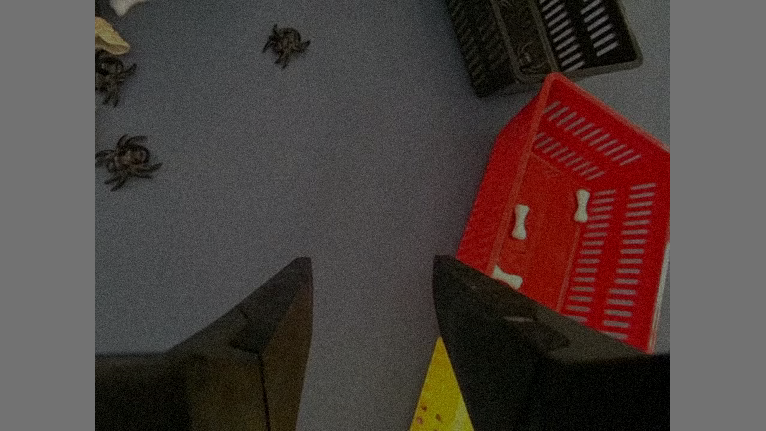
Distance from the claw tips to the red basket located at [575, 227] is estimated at 243mm.
